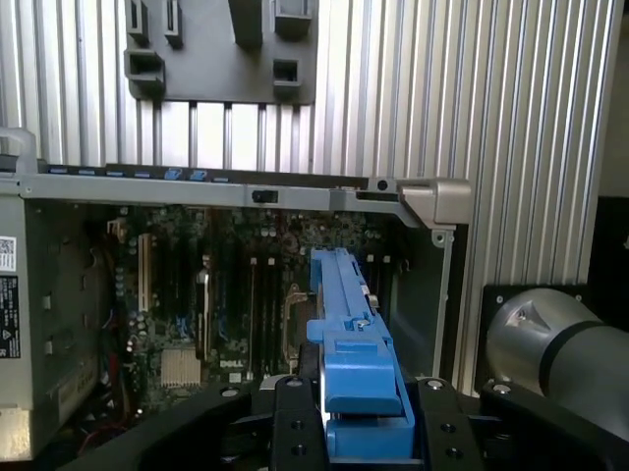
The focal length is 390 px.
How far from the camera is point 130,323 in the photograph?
43.8cm

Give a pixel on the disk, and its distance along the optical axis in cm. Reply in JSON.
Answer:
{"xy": [356, 364], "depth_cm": 10.9}

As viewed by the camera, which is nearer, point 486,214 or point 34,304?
point 34,304

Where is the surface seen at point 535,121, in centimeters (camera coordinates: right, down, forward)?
(29.1, -15.8, 50.7)

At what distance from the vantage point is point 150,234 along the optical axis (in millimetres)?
433

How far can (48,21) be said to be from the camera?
1.350 feet

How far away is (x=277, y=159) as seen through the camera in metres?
0.46

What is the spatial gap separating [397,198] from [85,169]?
0.34 metres

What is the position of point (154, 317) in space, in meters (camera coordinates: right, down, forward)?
(-0.183, 0.088, 0.447)

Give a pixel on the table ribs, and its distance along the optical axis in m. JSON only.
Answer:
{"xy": [511, 98], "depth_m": 0.497}

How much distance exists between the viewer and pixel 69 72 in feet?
1.38

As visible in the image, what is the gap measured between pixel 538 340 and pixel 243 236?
0.37 m

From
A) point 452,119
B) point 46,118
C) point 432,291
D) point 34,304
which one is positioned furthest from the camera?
point 452,119

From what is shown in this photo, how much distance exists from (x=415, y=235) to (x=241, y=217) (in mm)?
193

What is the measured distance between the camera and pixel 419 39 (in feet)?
1.53

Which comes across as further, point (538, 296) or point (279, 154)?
point (538, 296)

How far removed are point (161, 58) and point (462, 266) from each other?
0.37 meters

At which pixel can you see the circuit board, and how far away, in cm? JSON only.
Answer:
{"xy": [227, 285], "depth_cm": 45.1}

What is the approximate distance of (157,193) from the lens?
0.933 feet

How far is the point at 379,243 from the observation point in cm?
47.0
